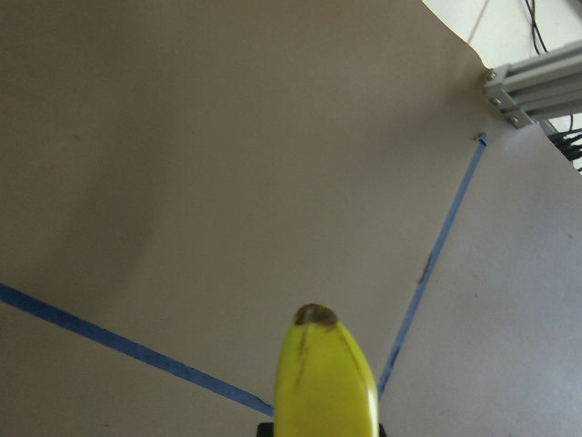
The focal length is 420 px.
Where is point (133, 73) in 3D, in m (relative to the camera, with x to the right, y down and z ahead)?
(-0.112, -0.104, 0.298)

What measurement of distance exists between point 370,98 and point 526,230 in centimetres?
25.2

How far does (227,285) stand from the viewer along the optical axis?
331 millimetres

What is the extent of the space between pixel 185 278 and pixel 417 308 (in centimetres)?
23.0

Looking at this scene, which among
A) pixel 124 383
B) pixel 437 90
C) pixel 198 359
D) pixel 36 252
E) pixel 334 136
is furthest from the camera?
pixel 437 90

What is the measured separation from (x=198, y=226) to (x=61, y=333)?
0.116 metres

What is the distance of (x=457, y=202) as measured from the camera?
437 millimetres

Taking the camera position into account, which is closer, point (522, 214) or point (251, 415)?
point (251, 415)

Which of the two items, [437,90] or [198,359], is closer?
[198,359]

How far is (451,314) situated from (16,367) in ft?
1.244

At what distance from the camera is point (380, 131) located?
393 millimetres

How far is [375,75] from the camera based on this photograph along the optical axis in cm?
38.9

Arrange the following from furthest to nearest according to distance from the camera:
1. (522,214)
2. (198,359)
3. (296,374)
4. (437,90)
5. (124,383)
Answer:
1. (522,214)
2. (437,90)
3. (198,359)
4. (124,383)
5. (296,374)

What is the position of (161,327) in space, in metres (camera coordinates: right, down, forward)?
(-0.095, 0.078, 0.309)

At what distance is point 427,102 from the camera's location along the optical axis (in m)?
0.417

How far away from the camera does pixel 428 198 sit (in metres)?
0.419

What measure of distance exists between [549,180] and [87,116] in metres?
0.496

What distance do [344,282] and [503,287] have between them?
210 millimetres

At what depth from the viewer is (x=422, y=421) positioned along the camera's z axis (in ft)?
1.379

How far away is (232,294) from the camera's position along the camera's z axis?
33.3 centimetres

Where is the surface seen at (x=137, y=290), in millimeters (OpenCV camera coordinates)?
(-110, 50, 302)

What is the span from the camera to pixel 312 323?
14.3 cm
